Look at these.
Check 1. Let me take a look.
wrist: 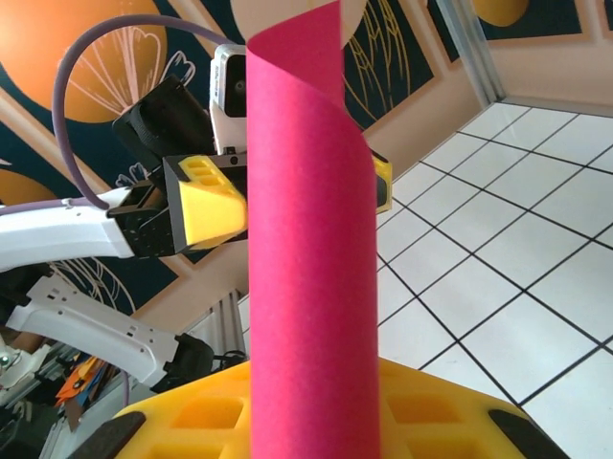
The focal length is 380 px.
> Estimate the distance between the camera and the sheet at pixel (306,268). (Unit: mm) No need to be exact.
51 millimeters
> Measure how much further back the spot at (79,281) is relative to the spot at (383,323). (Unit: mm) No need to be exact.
218 millimeters
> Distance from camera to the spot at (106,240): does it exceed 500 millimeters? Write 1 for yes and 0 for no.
0
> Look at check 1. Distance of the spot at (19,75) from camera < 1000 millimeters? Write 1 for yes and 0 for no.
1
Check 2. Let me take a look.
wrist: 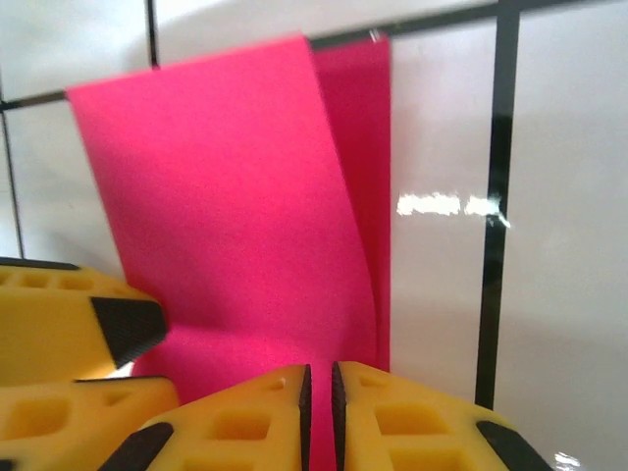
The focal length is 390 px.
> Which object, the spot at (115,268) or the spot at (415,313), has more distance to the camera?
the spot at (115,268)
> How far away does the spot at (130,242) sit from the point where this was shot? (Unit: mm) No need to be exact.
132 millimeters
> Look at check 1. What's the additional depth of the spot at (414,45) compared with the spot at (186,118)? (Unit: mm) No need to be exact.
450 millimeters
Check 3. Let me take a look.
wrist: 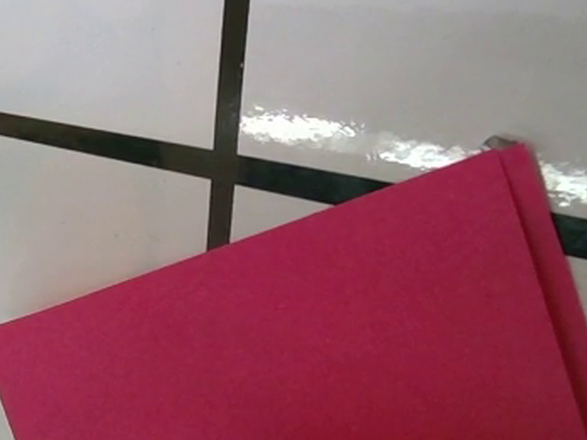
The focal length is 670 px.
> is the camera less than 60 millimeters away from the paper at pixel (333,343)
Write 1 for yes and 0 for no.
0
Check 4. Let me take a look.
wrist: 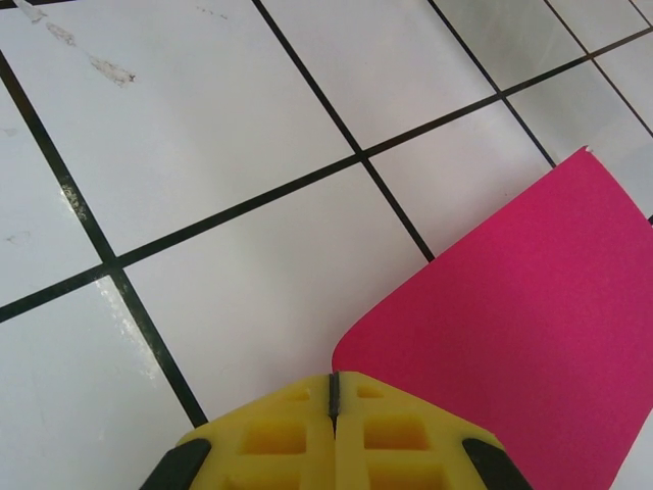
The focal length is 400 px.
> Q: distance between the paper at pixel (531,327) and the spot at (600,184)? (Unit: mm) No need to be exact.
80 millimeters
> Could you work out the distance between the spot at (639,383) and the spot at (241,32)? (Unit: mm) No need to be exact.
205 millimeters
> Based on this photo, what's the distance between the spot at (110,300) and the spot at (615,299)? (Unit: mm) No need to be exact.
177 millimeters
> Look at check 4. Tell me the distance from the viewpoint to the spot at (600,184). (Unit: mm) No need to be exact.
172 millimeters
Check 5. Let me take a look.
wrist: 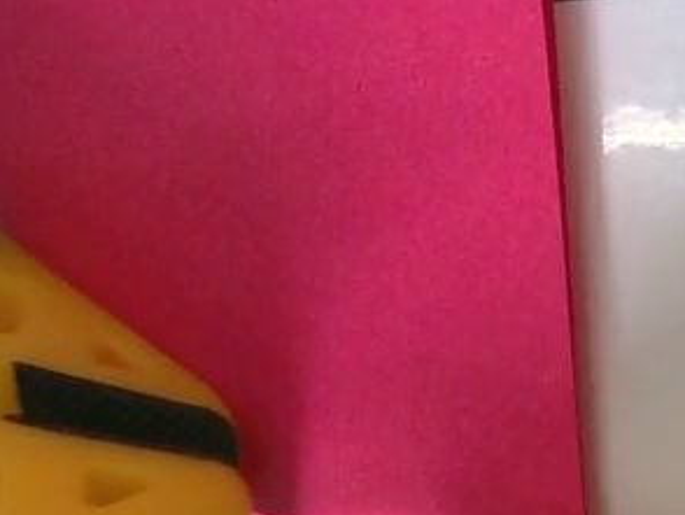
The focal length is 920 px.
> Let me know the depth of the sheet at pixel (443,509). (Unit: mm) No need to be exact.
84 millimeters
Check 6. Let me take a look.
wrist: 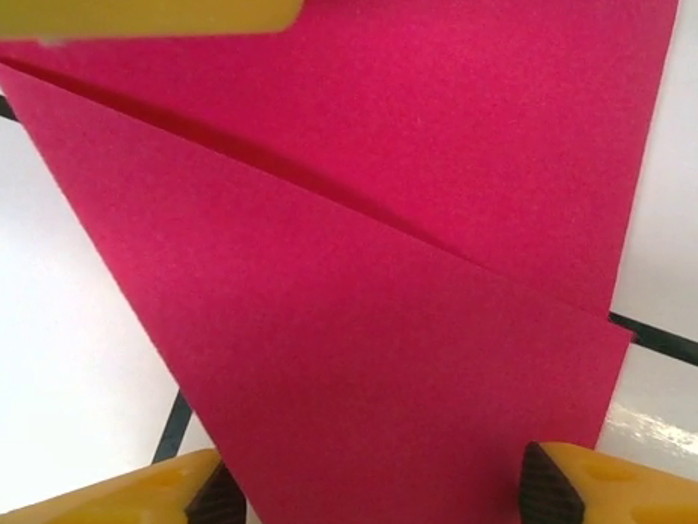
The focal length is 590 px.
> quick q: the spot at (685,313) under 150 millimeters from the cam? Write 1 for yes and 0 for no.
1
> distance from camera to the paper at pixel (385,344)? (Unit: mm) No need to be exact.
104 millimeters
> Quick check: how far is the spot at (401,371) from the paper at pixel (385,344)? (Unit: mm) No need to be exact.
6 millimeters
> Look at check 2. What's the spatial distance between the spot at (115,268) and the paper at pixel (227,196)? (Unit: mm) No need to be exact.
69 millimeters
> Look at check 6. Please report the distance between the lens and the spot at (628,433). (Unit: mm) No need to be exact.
102 millimeters
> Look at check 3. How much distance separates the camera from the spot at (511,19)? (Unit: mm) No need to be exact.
68 millimeters
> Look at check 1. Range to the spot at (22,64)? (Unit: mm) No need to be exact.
622 millimeters
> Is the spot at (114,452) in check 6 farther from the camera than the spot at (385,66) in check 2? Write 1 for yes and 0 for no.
1
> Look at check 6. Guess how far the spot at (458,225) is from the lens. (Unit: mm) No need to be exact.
105 millimeters
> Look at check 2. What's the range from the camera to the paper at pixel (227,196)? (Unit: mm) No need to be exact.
107 millimeters
